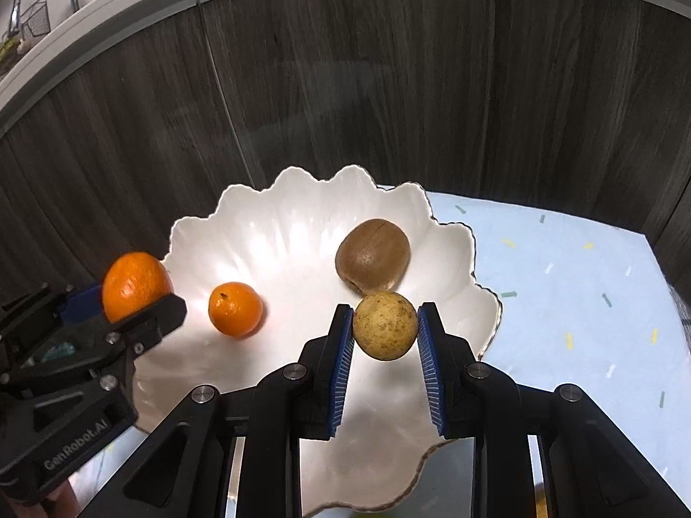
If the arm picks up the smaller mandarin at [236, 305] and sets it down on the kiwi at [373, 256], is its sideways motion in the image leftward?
no
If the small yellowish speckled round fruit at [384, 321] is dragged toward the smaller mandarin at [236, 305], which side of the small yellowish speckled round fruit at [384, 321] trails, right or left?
right
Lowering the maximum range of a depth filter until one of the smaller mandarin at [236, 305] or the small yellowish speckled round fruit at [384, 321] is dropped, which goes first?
the smaller mandarin
